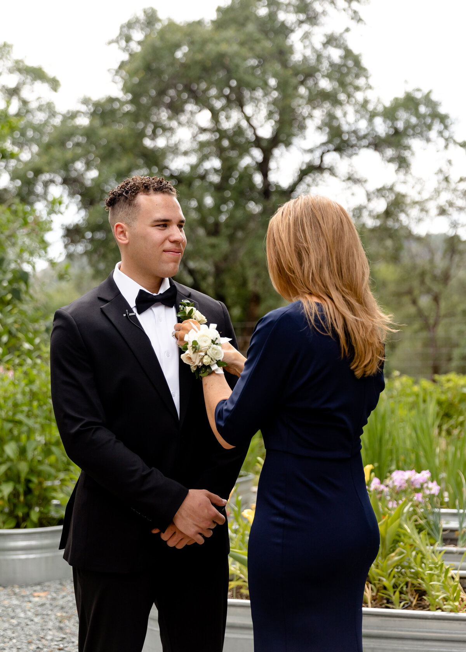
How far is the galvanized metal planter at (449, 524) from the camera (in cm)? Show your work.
Endpoints: (448, 508), (451, 544)
True size ≈ 22.6 cm
Size in the image = √((451 − 448)² + (544 − 508)²) = 36 px
Focal length ≈ 600 px
Distance = focal length × true size ÷ size in the image = 600 × 22.6 ÷ 36 = 376.7 cm
